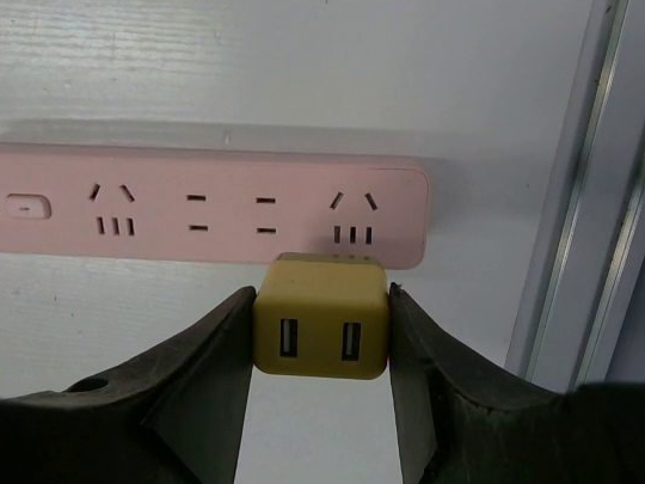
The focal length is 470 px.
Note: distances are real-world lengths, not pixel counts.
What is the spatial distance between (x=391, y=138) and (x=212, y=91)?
7.9 cm

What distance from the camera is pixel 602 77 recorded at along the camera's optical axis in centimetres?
19.7

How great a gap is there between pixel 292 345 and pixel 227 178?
0.08 metres

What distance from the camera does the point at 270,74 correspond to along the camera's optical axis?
19.7cm

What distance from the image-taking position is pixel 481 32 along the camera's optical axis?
0.18m

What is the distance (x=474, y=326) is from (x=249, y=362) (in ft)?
0.45

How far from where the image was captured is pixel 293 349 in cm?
13.4

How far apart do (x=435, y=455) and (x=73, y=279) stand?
0.721ft

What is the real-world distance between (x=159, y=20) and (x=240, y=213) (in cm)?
8.6

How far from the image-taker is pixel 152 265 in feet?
0.76

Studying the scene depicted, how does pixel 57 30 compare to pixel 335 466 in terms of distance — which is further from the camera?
pixel 335 466

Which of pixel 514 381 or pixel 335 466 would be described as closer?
pixel 514 381

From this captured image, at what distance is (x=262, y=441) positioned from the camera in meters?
0.27

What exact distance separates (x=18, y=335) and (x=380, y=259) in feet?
0.66

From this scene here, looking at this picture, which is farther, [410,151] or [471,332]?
[471,332]

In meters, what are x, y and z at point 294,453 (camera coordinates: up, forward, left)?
(-0.122, 0.271, 0.016)

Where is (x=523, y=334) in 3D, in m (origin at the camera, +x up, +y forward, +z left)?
(-0.047, 0.236, -0.103)

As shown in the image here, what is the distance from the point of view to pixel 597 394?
33 millimetres

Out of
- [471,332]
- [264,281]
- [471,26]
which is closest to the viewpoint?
[264,281]

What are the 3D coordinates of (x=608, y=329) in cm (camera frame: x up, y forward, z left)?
(-4.7, 24.5, -15.4)

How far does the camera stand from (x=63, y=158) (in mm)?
188

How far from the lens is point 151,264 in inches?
9.16

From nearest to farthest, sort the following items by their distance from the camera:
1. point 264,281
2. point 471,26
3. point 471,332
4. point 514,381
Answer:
point 514,381
point 264,281
point 471,26
point 471,332
